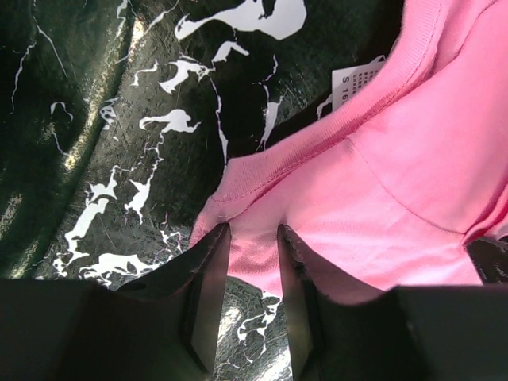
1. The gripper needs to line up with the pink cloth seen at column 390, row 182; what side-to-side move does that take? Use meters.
In the left-right direction, the pink cloth seen at column 390, row 182 is displaced from the claw by 0.065 meters right.
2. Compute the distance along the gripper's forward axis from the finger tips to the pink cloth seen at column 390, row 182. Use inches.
In the gripper's forward direction, the gap from the tips to the pink cloth seen at column 390, row 182 measures 0.6 inches.
